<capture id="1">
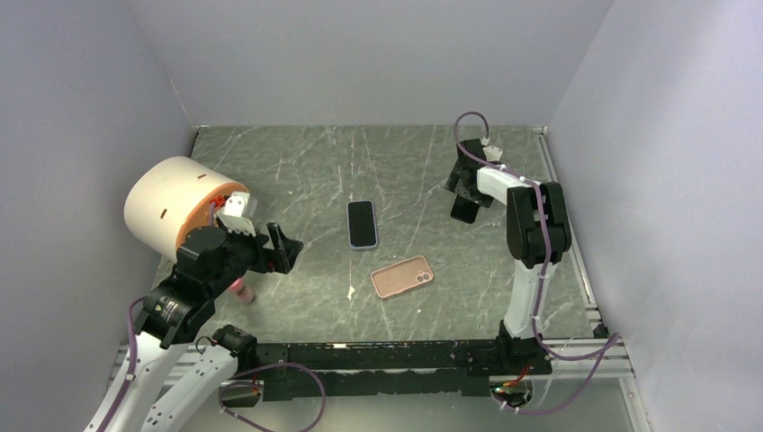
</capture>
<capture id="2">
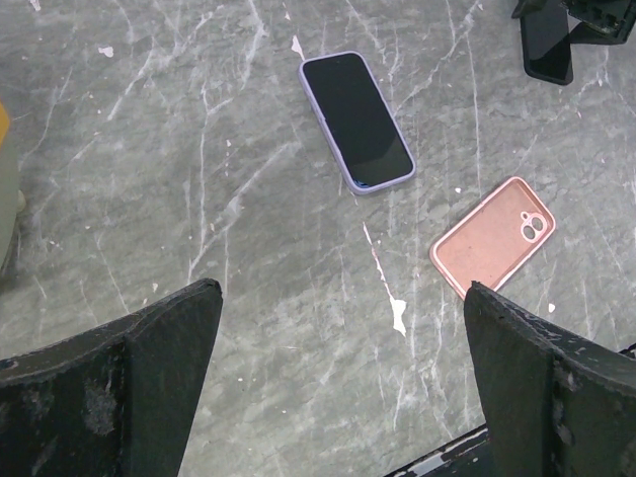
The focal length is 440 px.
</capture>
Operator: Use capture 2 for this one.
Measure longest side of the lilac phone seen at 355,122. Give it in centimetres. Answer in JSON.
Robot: {"value_cm": 15.2}
